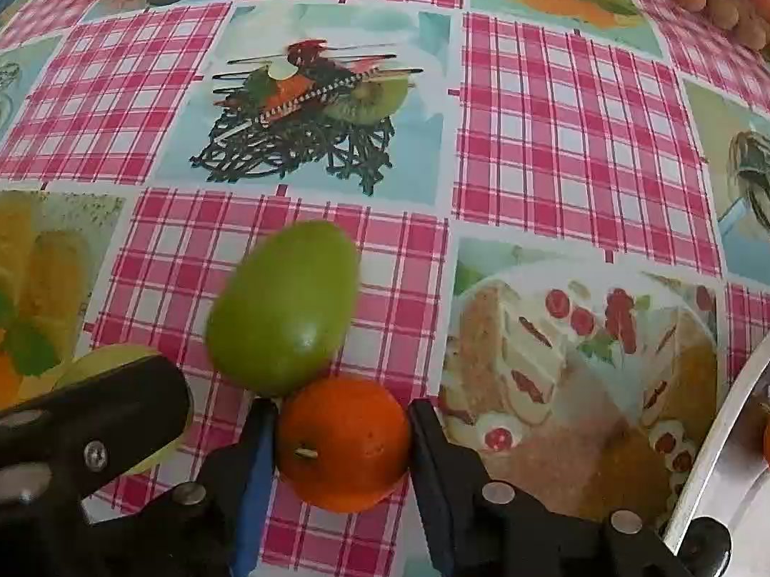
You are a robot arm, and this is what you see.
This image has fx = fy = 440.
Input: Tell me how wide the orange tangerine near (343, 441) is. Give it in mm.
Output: 33 mm
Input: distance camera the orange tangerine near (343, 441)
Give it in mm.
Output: 99 mm
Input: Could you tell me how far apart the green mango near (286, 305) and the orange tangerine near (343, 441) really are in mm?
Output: 36 mm
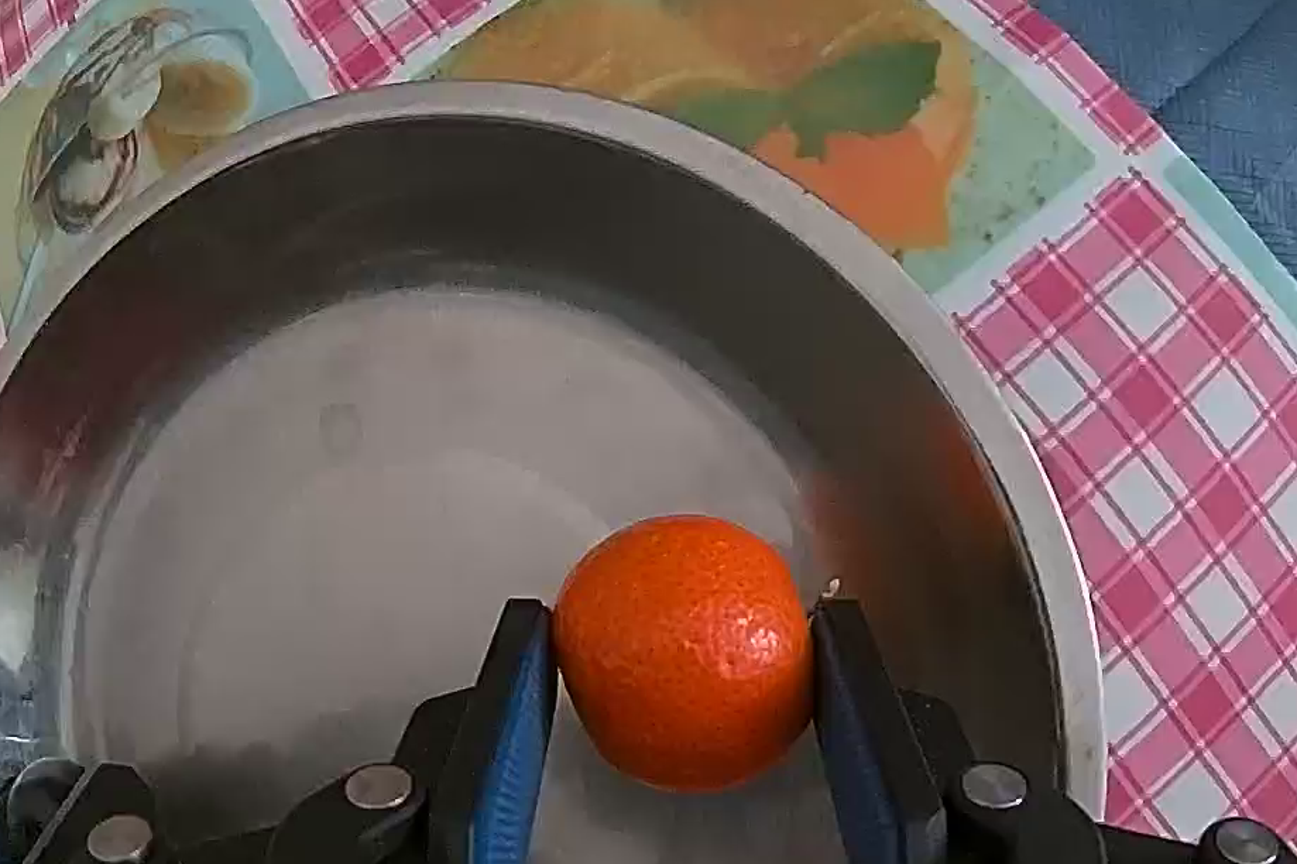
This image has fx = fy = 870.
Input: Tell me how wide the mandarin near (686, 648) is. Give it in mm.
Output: 34 mm
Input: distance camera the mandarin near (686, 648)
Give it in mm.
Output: 107 mm
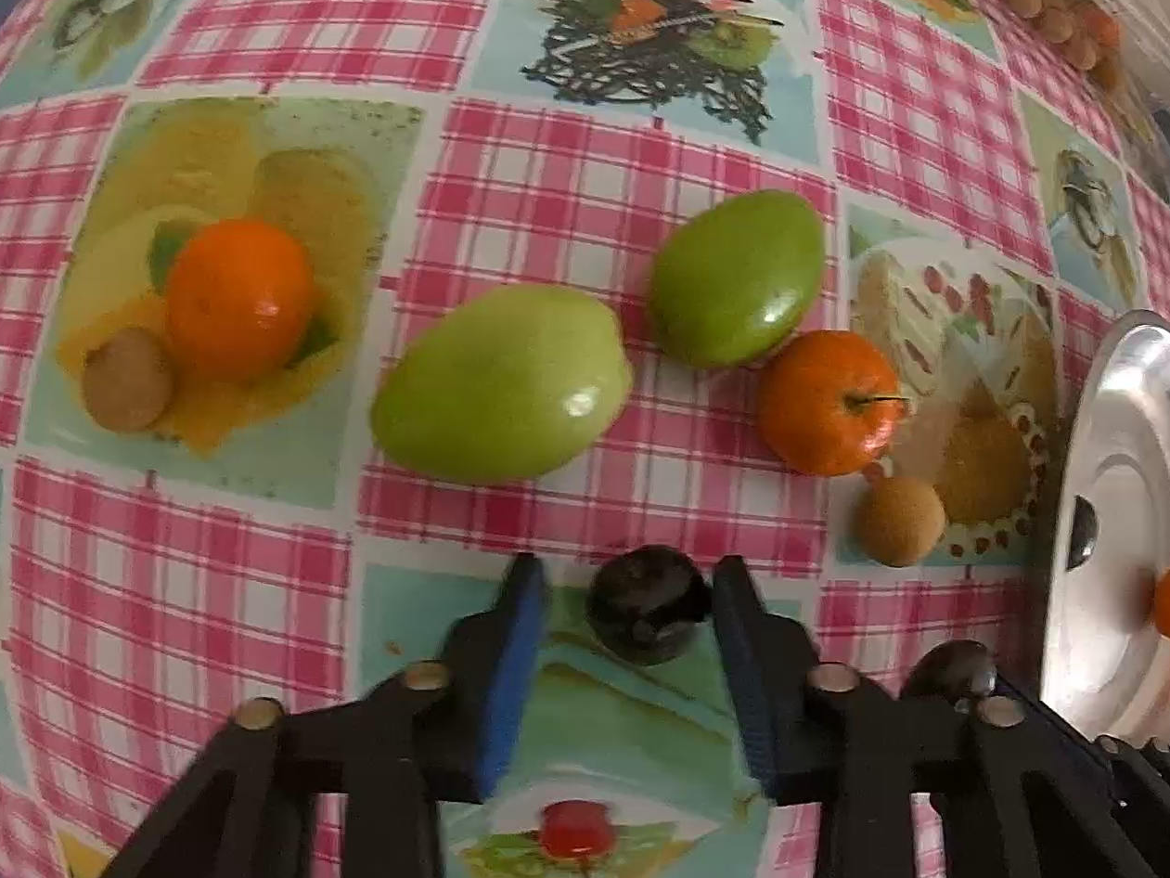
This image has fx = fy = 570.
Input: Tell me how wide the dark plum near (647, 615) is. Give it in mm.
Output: 27 mm
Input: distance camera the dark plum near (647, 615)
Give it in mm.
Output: 114 mm
